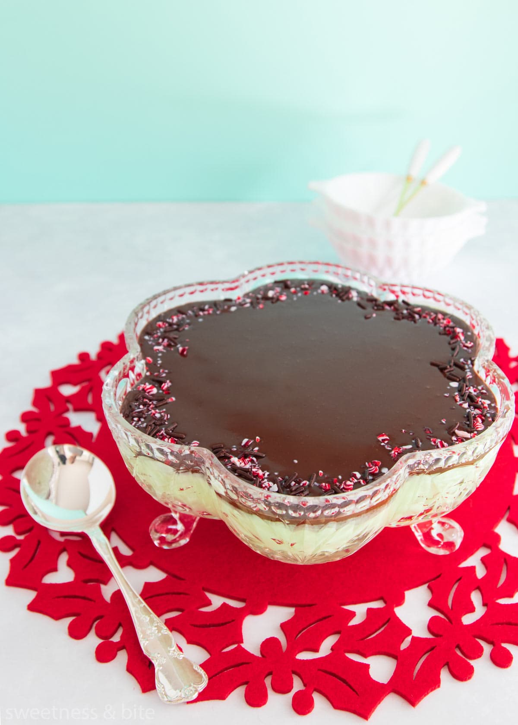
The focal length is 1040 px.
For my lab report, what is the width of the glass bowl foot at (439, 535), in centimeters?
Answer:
2.5 cm
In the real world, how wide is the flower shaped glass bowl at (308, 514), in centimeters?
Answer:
18.8 cm
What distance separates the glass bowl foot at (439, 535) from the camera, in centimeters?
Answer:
54.8 cm
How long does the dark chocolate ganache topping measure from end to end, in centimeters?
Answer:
19.1 cm
